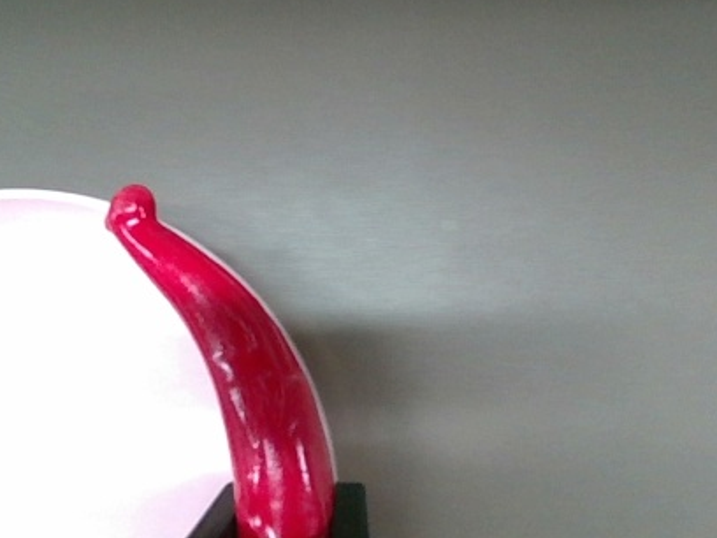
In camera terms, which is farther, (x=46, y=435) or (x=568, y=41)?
(x=568, y=41)

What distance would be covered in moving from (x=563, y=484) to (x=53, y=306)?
0.187m

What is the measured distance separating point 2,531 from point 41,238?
101mm

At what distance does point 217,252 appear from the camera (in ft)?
0.790

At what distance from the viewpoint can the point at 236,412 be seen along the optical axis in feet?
0.467

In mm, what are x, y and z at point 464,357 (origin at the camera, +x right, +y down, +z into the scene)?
(37, 31, 242)

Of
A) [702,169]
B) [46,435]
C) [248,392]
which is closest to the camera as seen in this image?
[248,392]

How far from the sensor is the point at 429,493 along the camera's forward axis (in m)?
0.238

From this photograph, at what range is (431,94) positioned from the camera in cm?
24.8

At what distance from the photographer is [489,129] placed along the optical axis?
248mm

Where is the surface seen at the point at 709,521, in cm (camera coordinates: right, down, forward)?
(12.2, 8.8, 24.1)

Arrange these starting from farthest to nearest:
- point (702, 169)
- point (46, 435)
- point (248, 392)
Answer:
point (702, 169) > point (46, 435) > point (248, 392)

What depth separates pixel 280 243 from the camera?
0.242 meters

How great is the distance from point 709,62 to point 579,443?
0.147m

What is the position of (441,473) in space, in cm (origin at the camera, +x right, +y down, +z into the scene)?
(2.9, 7.1, 23.9)

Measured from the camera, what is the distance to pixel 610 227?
24.7 centimetres

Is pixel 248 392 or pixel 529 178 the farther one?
pixel 529 178

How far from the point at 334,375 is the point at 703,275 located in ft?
0.448

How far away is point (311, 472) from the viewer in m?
0.140

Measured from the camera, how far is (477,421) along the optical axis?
0.789 ft

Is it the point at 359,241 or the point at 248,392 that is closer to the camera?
the point at 248,392
